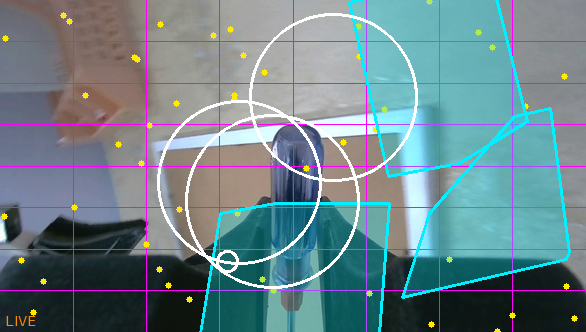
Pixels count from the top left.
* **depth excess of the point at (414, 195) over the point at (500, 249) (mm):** 30
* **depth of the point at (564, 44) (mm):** 145
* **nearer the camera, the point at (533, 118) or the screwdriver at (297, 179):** screwdriver at (297, 179)
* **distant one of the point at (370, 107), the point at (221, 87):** point at (221, 87)
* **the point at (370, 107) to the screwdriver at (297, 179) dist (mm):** 126
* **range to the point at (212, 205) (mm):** 413
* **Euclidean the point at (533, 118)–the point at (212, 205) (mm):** 361
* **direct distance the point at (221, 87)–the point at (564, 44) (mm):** 302
